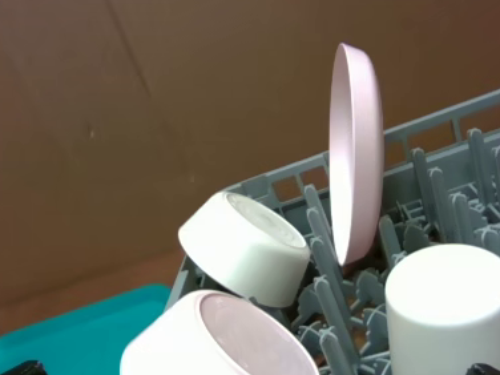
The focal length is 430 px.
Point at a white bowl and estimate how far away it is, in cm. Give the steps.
Position in the image: (245, 245)
Edges: (193, 216), (301, 280)
Apparent size = √((301 − 193)² + (280 − 216)²) = 126 px
Actual size ≈ 10.2 cm
Depth = focal length × actual size / apparent size = 430 × 10.2 / 126 = 34.8 cm
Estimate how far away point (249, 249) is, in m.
0.323
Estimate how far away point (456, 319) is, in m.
0.178
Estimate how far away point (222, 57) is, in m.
0.539
